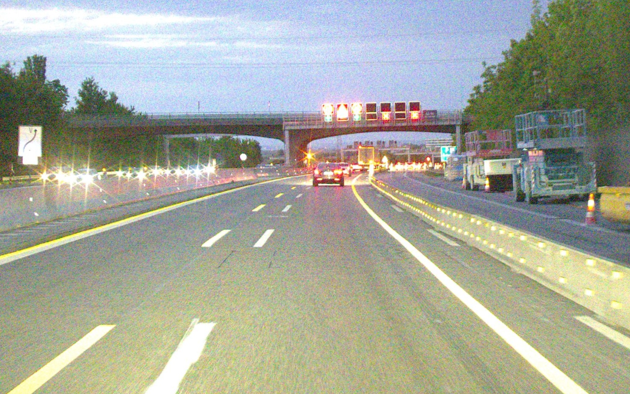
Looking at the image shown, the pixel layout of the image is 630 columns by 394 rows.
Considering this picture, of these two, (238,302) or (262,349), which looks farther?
(238,302)

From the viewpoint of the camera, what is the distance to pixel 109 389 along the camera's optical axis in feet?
31.4

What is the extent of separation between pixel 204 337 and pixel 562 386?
12.2 feet

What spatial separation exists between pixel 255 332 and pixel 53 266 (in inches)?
313

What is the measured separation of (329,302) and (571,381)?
5599 mm

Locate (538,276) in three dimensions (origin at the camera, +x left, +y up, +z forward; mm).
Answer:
(-2868, -1011, 18721)

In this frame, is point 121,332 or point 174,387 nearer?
point 174,387

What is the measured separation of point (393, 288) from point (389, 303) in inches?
69.0

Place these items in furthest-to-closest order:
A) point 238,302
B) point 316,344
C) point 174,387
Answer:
point 238,302 > point 316,344 > point 174,387

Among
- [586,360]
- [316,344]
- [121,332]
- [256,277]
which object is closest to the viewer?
[586,360]

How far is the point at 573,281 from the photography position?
15844mm

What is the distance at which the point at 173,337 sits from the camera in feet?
40.3

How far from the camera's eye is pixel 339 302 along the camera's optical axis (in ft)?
50.4

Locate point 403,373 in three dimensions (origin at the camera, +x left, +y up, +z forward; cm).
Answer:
(-63, -125, 1038)

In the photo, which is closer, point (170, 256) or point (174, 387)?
point (174, 387)

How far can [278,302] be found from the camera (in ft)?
50.4

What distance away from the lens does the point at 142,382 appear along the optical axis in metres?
9.85

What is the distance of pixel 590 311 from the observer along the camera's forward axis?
14.5 metres

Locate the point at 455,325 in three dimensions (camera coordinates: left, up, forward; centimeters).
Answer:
(-129, -117, 1340)

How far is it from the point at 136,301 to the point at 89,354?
406 centimetres

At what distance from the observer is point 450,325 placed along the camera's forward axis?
1331 centimetres

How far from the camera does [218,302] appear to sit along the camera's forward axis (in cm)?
1540

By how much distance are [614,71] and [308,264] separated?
4899 centimetres
